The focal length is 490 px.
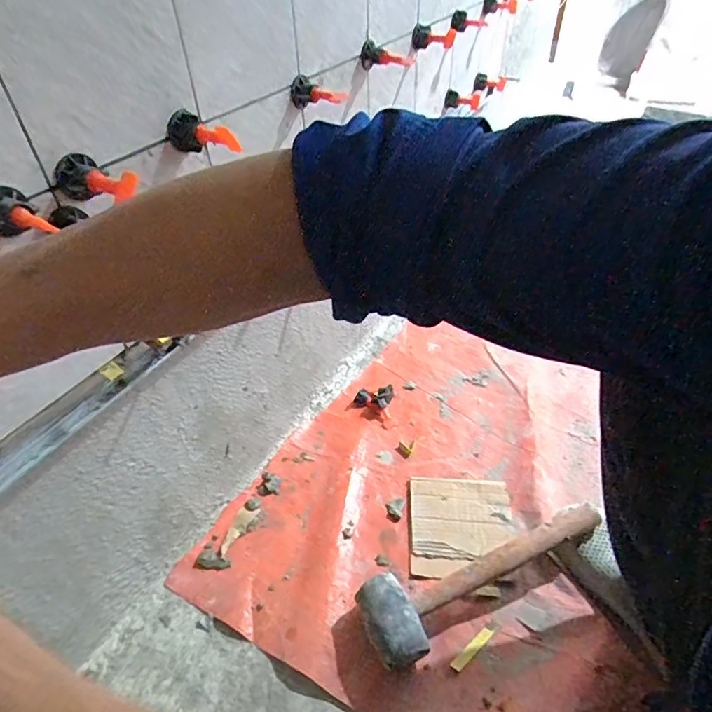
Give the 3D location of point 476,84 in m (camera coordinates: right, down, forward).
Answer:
(0.247, -0.559, 1.005)

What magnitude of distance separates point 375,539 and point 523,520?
21.9 centimetres

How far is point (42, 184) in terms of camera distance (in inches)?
13.23

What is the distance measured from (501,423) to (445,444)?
0.363ft

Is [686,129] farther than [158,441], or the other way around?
[158,441]

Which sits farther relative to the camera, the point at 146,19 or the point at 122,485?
the point at 122,485

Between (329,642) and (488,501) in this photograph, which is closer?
(329,642)

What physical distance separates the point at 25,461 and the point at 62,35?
32.5 centimetres

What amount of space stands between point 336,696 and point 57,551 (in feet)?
1.136

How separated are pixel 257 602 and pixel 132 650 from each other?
6.08 inches

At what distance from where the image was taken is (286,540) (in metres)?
0.698

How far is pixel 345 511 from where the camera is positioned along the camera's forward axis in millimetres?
724

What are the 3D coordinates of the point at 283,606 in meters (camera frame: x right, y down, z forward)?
(-0.094, 0.325, 0.633)

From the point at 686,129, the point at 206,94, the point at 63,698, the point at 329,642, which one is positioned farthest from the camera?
the point at 329,642

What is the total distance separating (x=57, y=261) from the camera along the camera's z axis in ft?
0.754

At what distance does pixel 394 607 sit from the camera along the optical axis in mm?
576

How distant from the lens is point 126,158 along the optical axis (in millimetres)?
389

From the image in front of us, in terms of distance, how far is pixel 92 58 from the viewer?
13.44 inches

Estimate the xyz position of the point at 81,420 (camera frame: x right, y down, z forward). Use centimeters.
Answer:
(-25.4, 5.9, 45.3)

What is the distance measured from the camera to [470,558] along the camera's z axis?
0.669m

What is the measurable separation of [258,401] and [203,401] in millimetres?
118

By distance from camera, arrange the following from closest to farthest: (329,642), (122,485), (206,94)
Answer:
(206,94) → (122,485) → (329,642)

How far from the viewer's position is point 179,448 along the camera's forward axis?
59.3 centimetres
